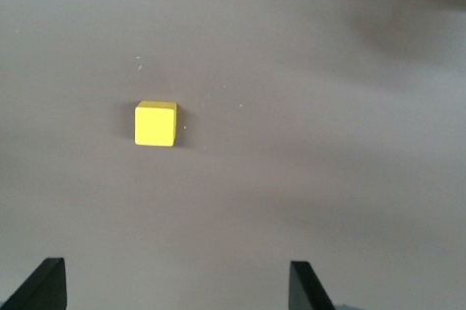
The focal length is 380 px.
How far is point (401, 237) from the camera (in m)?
0.576
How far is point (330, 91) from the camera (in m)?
0.521
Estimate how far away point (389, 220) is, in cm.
56.9
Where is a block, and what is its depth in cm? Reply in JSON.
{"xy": [157, 117], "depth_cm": 48.3}
